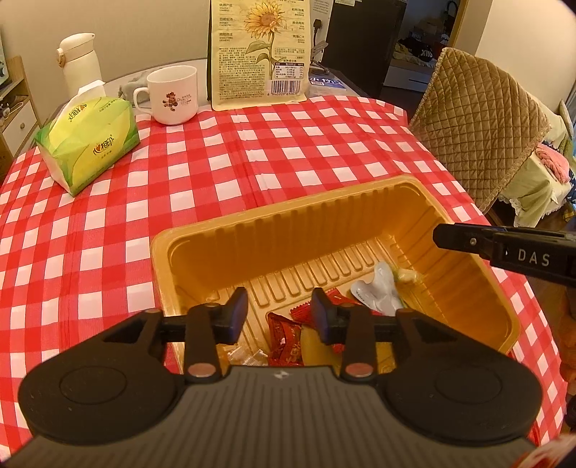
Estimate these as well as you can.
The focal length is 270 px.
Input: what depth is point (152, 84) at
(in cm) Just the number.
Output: 33.4
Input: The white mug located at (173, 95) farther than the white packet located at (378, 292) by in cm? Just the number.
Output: 12.7
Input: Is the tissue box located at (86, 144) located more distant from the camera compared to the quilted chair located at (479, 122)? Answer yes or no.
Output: No.
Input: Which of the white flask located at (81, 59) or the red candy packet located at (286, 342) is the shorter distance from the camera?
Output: red candy packet
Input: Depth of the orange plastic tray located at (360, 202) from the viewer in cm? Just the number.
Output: 24.9
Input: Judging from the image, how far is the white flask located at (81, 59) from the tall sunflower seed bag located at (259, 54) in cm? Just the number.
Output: 31.4
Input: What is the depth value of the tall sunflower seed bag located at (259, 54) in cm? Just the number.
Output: 40.9
